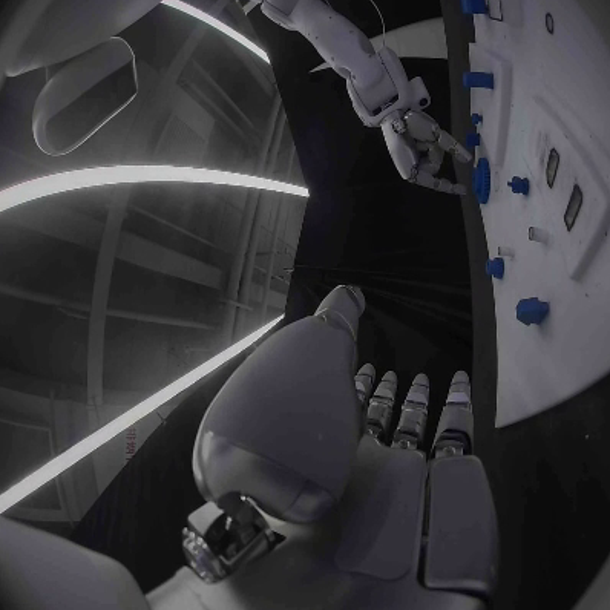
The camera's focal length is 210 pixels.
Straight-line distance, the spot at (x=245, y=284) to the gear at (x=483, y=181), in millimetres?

Somewhere around 2159 millimetres.

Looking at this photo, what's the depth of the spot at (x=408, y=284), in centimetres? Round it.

Estimated at 93 centimetres.

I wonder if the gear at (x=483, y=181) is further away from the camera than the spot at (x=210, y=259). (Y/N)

N.

